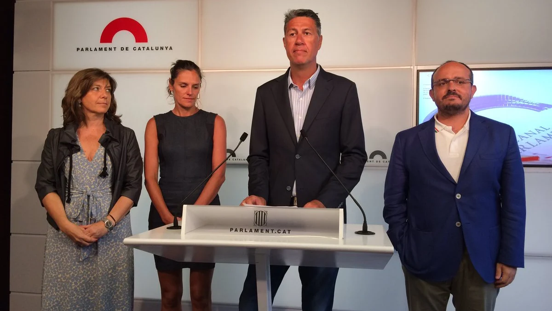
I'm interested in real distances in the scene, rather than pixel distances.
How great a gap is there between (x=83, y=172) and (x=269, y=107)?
3.43 ft

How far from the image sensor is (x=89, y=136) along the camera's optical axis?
8.68 feet

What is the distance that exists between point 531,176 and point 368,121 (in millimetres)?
1258

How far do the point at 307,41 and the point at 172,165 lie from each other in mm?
1076

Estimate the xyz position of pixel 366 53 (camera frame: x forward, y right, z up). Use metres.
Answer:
(3.74, 0.70, 0.78)

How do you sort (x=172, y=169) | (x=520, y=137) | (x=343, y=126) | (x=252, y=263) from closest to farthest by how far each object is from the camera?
(x=252, y=263), (x=343, y=126), (x=172, y=169), (x=520, y=137)

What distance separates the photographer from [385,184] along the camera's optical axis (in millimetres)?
2508

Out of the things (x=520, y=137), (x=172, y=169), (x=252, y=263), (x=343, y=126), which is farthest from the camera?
(x=520, y=137)

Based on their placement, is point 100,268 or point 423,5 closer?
point 100,268

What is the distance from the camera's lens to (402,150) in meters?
2.44

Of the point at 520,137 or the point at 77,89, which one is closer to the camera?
the point at 77,89

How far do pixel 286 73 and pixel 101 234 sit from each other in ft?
4.10

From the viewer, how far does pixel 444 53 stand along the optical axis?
366cm

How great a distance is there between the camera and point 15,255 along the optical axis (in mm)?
4164

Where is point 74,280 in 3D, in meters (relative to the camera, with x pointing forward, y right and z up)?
(2.51, -1.04, -0.64)

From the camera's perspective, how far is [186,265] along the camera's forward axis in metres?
2.84

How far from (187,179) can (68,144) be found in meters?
0.66

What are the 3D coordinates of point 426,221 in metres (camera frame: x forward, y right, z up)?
(2.30, 0.71, -0.31)

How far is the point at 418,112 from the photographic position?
365 centimetres

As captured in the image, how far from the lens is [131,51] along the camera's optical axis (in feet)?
13.3

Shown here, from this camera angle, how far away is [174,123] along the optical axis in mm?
2869

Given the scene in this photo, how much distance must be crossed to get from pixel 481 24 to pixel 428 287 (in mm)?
2230

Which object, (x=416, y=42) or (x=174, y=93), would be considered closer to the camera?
(x=174, y=93)
